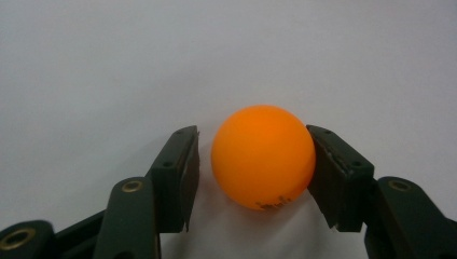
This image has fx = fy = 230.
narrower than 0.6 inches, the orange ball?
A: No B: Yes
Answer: A
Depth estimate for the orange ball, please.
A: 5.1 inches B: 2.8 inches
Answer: B
